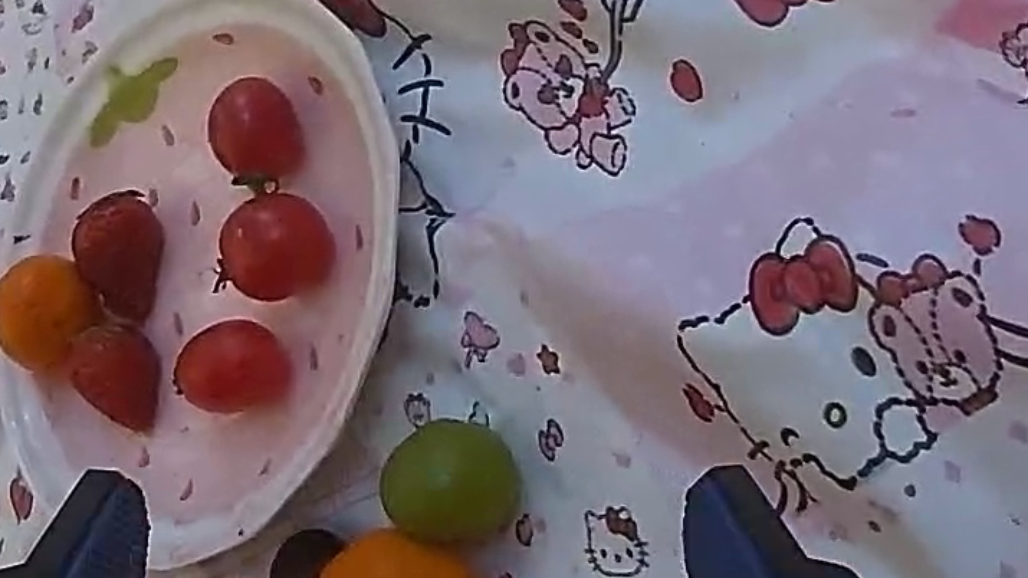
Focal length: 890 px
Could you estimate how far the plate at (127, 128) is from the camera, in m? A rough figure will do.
roughly 0.34 m
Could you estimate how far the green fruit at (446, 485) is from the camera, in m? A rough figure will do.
roughly 0.20 m
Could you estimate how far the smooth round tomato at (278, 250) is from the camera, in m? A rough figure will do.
roughly 0.26 m
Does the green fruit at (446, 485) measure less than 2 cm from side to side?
no
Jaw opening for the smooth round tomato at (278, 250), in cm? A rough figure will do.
roughly 3 cm
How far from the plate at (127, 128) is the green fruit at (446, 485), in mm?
roughly 207 mm
